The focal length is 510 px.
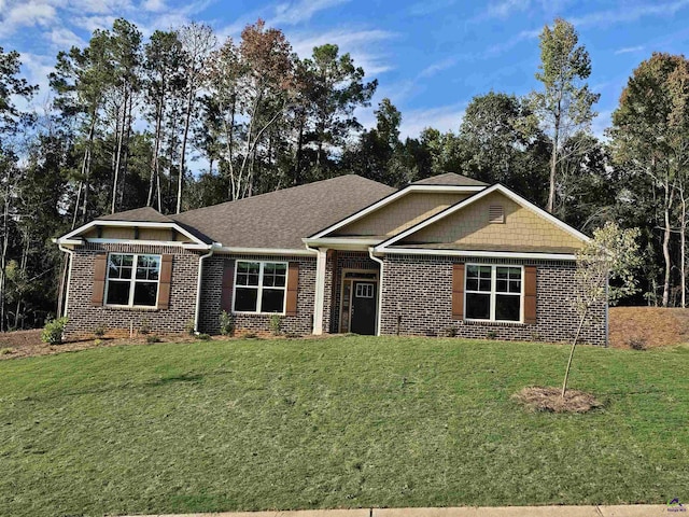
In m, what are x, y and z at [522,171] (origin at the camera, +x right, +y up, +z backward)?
(11.80, 5.74, -33.62)

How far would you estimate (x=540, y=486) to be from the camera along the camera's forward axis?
5590mm

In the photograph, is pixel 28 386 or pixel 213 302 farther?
pixel 213 302

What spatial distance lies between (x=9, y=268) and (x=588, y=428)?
32484 millimetres

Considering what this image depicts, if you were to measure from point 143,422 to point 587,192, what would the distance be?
1215 inches

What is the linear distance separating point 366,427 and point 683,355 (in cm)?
886

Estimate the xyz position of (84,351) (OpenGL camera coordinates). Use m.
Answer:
(-6.58, -2.36, -12.86)

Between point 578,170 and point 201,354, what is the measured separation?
97.3 feet

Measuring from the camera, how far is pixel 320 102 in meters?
37.8

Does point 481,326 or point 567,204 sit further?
point 567,204

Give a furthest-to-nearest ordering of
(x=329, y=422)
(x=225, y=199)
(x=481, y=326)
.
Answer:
(x=225, y=199) → (x=481, y=326) → (x=329, y=422)

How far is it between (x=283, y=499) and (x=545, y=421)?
4.03m

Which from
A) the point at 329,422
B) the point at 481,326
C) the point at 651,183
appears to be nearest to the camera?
the point at 329,422

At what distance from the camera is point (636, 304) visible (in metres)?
29.9

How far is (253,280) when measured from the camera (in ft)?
50.7

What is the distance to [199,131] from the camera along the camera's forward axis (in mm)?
37219

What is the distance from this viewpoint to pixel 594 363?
10555 millimetres

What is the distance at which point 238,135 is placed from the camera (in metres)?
36.2

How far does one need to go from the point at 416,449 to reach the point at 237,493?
2.33m

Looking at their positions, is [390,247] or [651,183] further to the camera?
[651,183]

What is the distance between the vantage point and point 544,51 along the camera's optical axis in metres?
28.3

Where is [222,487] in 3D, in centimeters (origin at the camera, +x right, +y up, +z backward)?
(-139, -260, -577)

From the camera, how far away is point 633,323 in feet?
69.6
